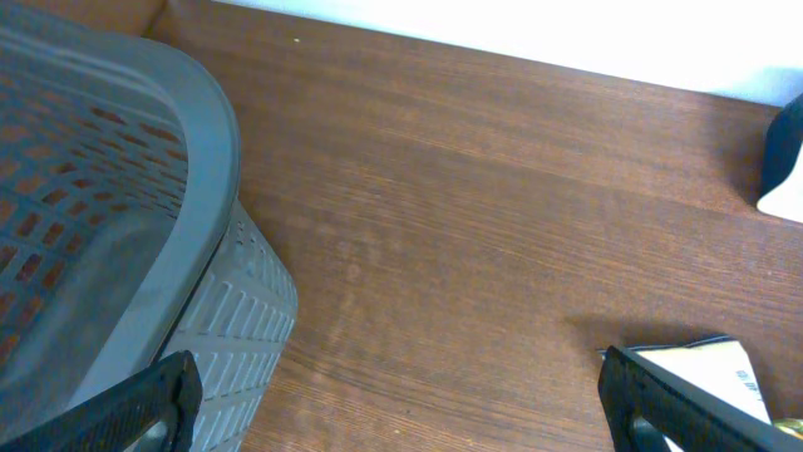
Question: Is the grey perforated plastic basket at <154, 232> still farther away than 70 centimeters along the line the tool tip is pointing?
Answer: no

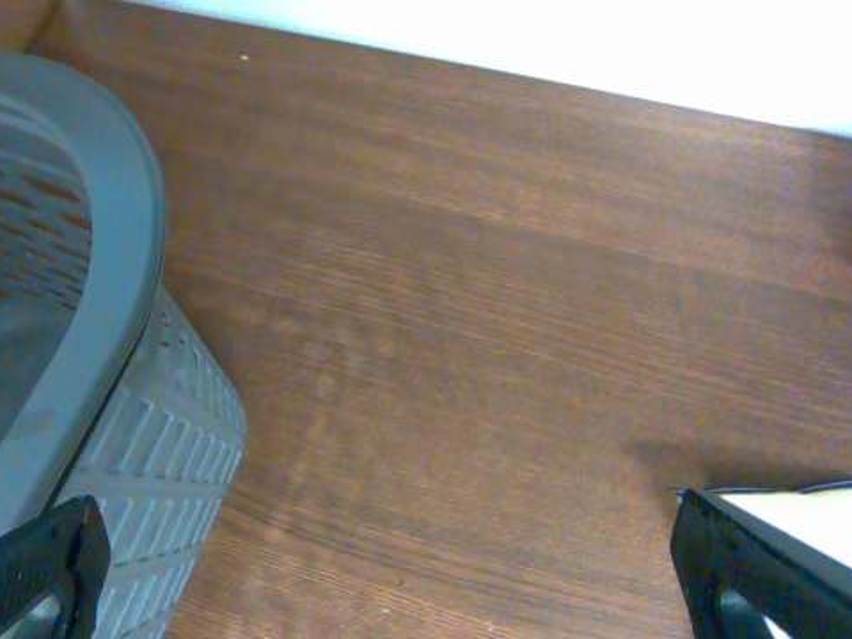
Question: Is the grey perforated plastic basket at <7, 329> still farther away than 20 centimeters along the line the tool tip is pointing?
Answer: yes

